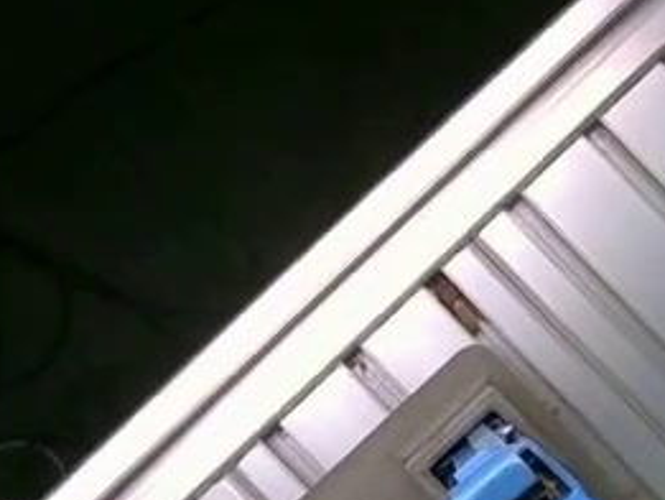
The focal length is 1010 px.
(1) pixel (90,294) vs pixel (495,139), which is further away
Solution: pixel (90,294)
(2) depth of pixel (414,223)
Use cm. Number only.
Solution: 36.4
(3) Say the depth of pixel (582,156). Use cm. Number only.
Solution: 36.0
